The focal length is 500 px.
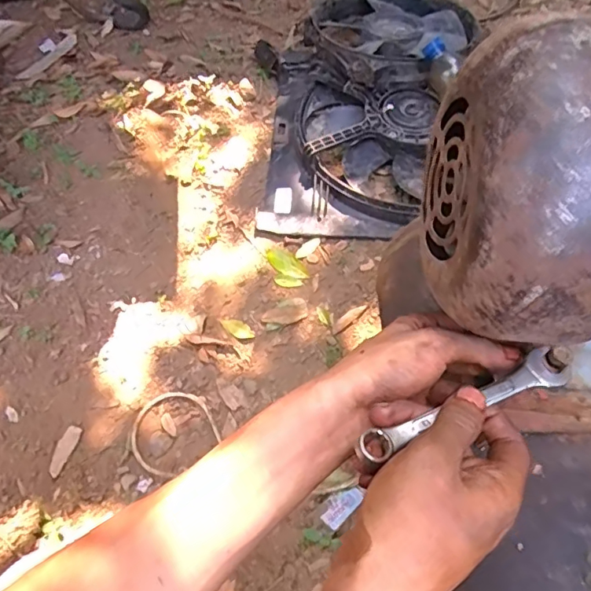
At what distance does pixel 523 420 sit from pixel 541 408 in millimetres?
15

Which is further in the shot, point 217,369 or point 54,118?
point 54,118

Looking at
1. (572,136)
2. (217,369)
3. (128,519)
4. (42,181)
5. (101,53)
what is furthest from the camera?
(101,53)

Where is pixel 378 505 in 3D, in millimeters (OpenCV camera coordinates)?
(38, 96, 229)

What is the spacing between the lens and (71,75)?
1.007 m

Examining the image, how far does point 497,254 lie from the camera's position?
0.740 ft

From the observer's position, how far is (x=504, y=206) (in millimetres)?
217

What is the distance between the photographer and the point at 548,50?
212 millimetres

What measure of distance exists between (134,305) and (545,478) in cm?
58.7

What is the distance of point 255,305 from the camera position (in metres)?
0.750

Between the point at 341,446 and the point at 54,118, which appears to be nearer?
the point at 341,446

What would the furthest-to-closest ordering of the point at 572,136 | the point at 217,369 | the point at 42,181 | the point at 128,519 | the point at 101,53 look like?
the point at 101,53, the point at 42,181, the point at 217,369, the point at 128,519, the point at 572,136

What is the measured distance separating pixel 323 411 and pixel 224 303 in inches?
18.62

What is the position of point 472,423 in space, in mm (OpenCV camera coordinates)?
(91, 66, 257)

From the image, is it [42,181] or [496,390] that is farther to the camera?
[42,181]

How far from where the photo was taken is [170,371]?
0.695 meters

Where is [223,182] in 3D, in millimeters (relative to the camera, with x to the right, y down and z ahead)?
(-125, -197, 878)

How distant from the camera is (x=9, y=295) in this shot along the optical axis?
75.4 cm

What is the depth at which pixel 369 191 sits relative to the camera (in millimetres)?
847

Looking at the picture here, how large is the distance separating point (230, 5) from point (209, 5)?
48 mm

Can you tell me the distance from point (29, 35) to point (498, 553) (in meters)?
1.310

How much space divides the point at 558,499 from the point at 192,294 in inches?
22.13

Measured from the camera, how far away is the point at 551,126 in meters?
0.203
